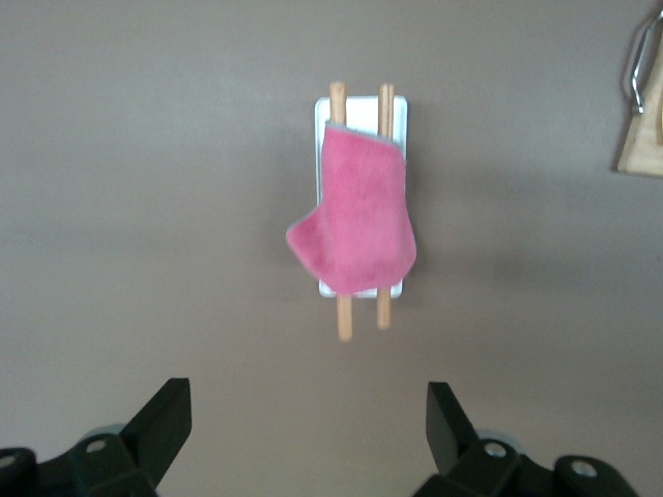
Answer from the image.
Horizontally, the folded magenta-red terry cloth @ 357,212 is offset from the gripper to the right.
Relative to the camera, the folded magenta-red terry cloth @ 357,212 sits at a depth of 37 centimetres.
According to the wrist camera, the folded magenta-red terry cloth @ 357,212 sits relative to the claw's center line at 8 centimetres up.
